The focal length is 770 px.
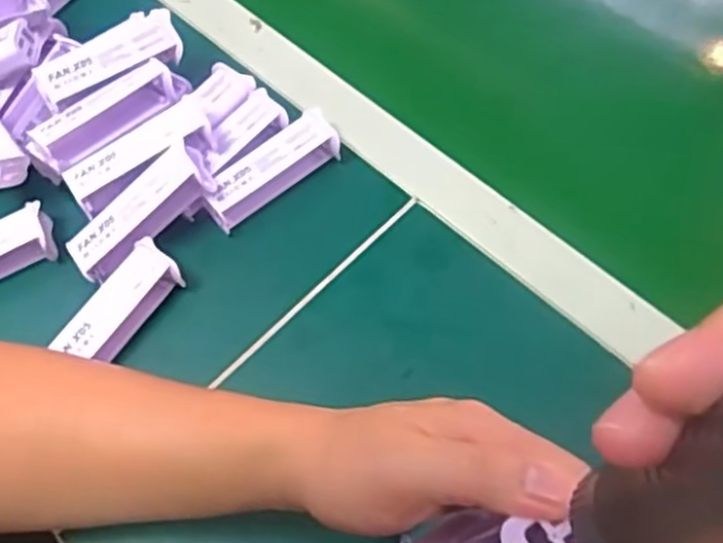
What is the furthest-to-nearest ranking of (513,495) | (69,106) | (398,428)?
(69,106)
(398,428)
(513,495)

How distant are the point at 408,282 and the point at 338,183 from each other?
0.09 m

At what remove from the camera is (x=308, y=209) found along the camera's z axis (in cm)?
51.8

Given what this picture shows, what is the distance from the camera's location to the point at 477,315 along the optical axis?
1.589ft

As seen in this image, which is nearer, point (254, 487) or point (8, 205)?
point (254, 487)

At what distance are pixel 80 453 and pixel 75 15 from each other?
0.40 m

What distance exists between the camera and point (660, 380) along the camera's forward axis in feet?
0.52

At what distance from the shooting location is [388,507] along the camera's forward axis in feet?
1.01

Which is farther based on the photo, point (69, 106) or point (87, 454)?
point (69, 106)

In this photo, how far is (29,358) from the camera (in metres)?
0.37

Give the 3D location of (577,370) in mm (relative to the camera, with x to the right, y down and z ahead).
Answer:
(122, 55, 459)

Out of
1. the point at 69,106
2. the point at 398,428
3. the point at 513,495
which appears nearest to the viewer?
the point at 513,495

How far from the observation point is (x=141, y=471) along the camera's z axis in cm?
35.3

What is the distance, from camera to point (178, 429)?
1.166ft

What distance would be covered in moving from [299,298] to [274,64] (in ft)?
0.67

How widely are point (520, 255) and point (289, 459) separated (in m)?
0.23

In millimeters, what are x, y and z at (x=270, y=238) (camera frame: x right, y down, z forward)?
(-61, -22, 508)

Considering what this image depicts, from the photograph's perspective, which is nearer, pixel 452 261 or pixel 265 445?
pixel 265 445

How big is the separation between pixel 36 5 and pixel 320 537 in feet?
1.37

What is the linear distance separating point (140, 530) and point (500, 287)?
10.12 inches

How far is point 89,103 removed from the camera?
19.06 inches

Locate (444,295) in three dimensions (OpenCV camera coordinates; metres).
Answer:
(0.051, 0.014, 0.492)

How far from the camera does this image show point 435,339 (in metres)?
0.48
